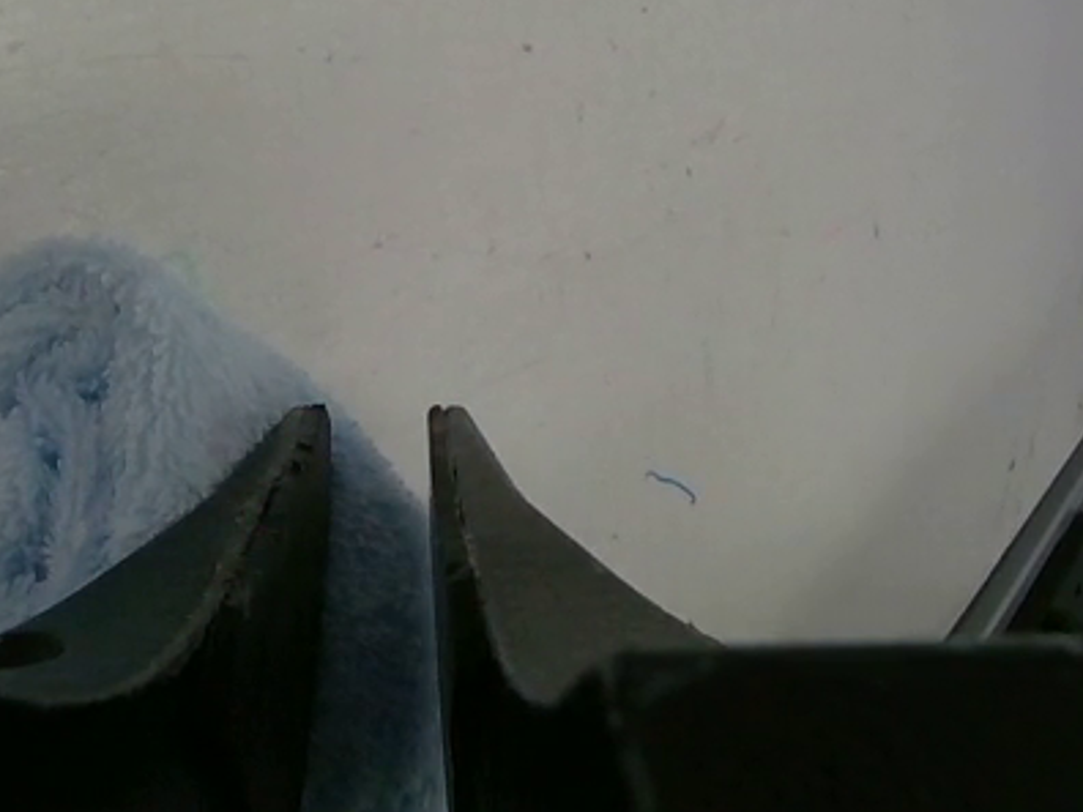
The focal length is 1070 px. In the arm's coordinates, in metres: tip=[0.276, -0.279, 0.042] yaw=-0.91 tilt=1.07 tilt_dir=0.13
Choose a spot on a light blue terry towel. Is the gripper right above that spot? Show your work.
Light blue terry towel: at (72, 403)
Going straight down, the gripper lands at: (282, 408)
Error right in the image ≈ -0.035 m
Error up in the image ≈ 0.004 m
Image right, in the arm's axes = (cos(yaw), sin(yaw)) = (cos(-0.91), sin(-0.91)) = (0.614, -0.790)
Image up, in the arm's axes = (-sin(yaw), cos(yaw)) = (0.790, 0.614)
Move = error right * image right + error up * image up = -0.035 * (0.614, -0.790) + 0.004 * (0.790, 0.614) = (-0.018, 0.030) m
New position = tip + move = (0.276, -0.279) + (-0.018, 0.030) = (0.258, -0.249) m
Distance to move = sqrt((-0.018)^2 + 0.030^2) = 0.035 m
Lined up (within 0.02 m)? 0.035 >= 0.02, so no
